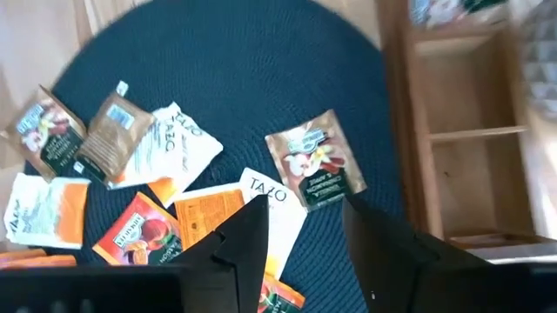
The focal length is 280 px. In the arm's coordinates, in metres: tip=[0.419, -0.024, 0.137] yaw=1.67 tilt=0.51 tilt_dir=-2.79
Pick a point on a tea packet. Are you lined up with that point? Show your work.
Tea packet: at (316, 164)
Spot straight below the gripper: (318, 199)
Offset right in the image ≈ -0.002 m
Offset up in the image ≈ 0.030 m
Image right, in the arm's axes = (cos(yaw), sin(yaw)) = (cos(1.67), sin(1.67)) = (-0.099, 0.995)
Image up, in the arm's axes = (-sin(yaw), cos(yaw)) = (-0.995, -0.099)
Move = offset right × image right + offset up × image up = -0.002 × (-0.099, 0.995) + 0.030 × (-0.995, -0.099) = (-0.030, -0.005) m
New position = tip + move = (0.419, -0.024) + (-0.030, -0.005) = (0.389, -0.029) m
Distance to move = √((-0.030)² + (-0.005)²) = 0.030 m
Lined up (within 0.02 m)? 0.030 ≥ 0.02, so no
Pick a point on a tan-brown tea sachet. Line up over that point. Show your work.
Tan-brown tea sachet: at (120, 123)
Spot straight below the gripper: (318, 199)
Offset right in the image ≈ -0.185 m
Offset up in the image ≈ 0.071 m
Image right, in the arm's axes = (cos(yaw), sin(yaw)) = (cos(1.67), sin(1.67)) = (-0.099, 0.995)
Image up, in the arm's axes = (-sin(yaw), cos(yaw)) = (-0.995, -0.099)
Move = offset right × image right + offset up × image up = -0.185 × (-0.099, 0.995) + 0.071 × (-0.995, -0.099) = (-0.052, -0.191) m
New position = tip + move = (0.419, -0.024) + (-0.052, -0.191) = (0.367, -0.215) m
Distance to move = √((-0.052)² + (-0.191)²) = 0.198 m
Lined up before the move (within 0.02 m)? 0.198 ≥ 0.02, so no
